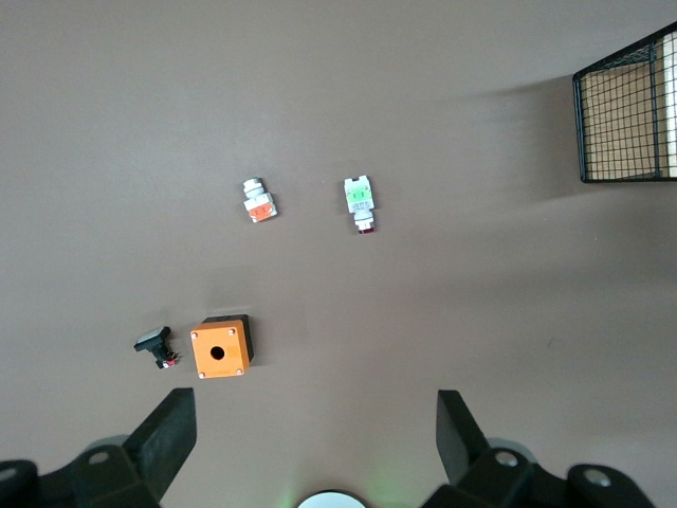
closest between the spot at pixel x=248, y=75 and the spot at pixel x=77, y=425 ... The spot at pixel x=248, y=75
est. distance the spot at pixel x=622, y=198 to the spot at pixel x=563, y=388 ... 318 mm
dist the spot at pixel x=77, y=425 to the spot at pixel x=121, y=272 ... 298 mm
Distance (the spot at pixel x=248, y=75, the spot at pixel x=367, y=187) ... 243 mm
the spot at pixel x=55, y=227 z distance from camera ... 654 mm
